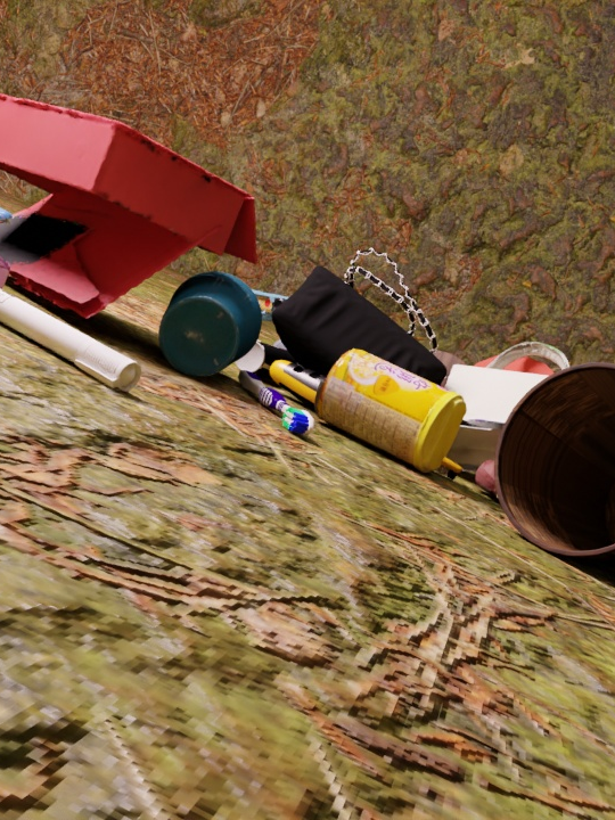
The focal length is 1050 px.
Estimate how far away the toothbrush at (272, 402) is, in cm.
77.6
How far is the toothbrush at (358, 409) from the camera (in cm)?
88.4
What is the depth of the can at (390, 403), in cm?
82.8
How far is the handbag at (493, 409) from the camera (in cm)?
95.7
